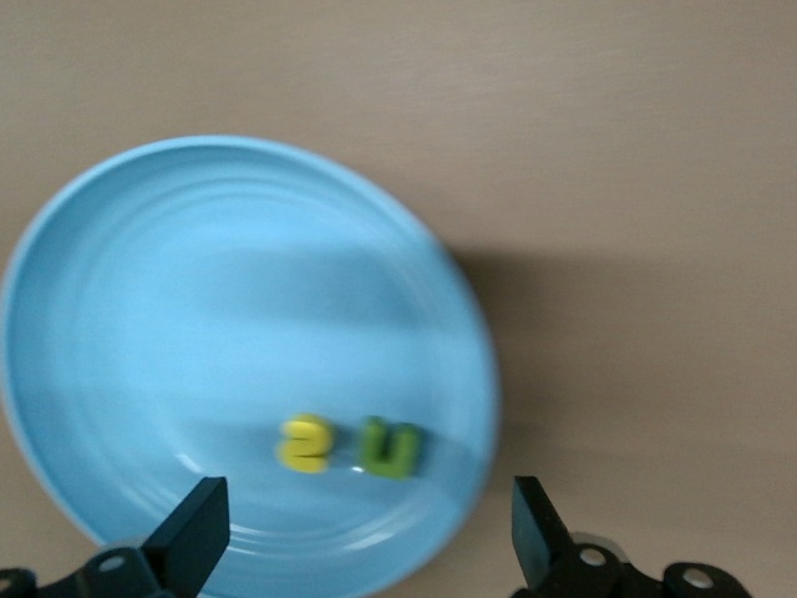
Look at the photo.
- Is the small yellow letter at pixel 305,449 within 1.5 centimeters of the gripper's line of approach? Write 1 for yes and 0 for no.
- 0
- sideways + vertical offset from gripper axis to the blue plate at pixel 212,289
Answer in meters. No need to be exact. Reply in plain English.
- To line the gripper up with the blue plate at pixel 212,289 in its own frame, it should move 0.07 meters to the left and 0.07 meters up.
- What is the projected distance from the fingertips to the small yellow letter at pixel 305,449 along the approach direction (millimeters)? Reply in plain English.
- The along-axis distance from the fingertips to the small yellow letter at pixel 305,449 works out to 35 millimeters.
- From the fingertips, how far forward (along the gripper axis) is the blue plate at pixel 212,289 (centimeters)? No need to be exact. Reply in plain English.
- In the gripper's forward direction, the gap from the tips to the blue plate at pixel 212,289 measures 4 centimeters.
